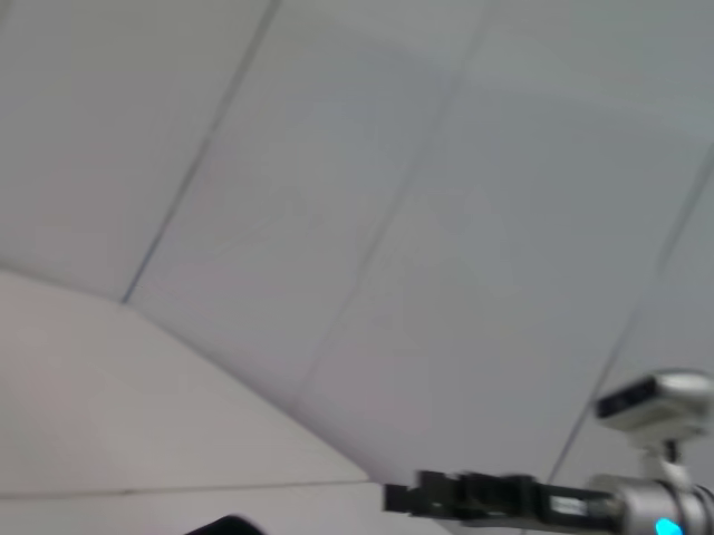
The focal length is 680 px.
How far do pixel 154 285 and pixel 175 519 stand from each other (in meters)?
0.674

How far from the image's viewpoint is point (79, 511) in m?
0.468

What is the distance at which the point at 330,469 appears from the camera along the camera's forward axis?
0.847 m

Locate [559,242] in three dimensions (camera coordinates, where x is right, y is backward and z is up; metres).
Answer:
(0.270, -0.877, 0.037)

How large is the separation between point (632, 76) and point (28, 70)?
2.622ft

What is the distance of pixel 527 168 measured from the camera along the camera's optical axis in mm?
916

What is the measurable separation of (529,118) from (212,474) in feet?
2.022

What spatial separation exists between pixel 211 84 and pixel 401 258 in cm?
43.7

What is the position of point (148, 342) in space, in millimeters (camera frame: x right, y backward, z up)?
(-292, -992, -105)

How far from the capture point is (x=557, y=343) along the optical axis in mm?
852

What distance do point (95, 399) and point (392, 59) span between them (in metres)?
0.658

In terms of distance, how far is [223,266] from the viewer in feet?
3.610

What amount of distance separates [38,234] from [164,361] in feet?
0.956

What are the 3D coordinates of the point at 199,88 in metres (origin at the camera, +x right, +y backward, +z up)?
(-0.242, -1.100, 0.294)

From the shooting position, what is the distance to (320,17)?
3.607ft

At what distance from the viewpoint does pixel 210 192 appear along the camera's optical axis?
113.6 centimetres

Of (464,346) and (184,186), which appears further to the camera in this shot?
(184,186)

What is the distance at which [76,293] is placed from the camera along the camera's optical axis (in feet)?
3.504

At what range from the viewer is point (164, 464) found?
612 mm

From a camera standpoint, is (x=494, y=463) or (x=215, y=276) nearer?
(x=494, y=463)
